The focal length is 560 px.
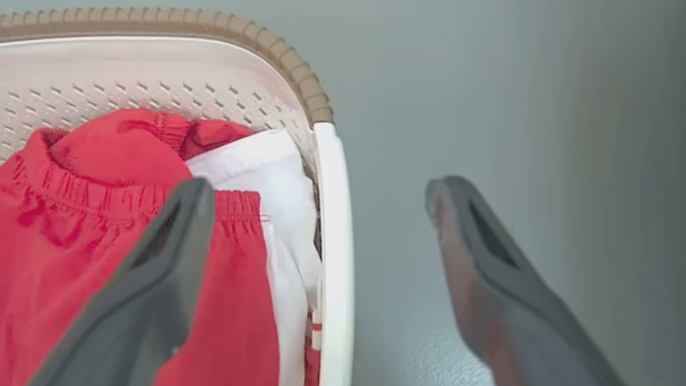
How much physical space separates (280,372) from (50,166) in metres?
0.15

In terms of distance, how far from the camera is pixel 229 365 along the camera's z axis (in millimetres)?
253

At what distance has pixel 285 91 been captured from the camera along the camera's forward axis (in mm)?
237

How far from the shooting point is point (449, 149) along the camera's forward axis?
1.146ft

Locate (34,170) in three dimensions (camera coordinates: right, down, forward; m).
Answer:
(-0.160, -0.011, 0.277)

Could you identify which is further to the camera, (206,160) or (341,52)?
(341,52)

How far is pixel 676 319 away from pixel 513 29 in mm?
197

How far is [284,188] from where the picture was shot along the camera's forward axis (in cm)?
27.2

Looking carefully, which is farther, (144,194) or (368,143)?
(368,143)

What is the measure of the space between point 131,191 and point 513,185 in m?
0.22

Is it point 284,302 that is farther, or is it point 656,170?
point 656,170

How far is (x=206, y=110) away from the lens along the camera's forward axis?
28.4 centimetres

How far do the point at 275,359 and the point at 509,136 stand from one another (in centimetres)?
19.5

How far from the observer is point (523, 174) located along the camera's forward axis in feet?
1.12

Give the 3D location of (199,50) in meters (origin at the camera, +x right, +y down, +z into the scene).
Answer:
(-0.066, -0.066, 0.251)

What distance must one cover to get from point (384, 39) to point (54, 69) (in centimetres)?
21.1

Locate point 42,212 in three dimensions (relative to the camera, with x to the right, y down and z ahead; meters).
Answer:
(-0.154, 0.010, 0.275)

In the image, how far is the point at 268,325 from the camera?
0.26m

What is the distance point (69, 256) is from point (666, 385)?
0.30m

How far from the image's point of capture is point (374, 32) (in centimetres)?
38.1

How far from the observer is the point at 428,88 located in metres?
0.36
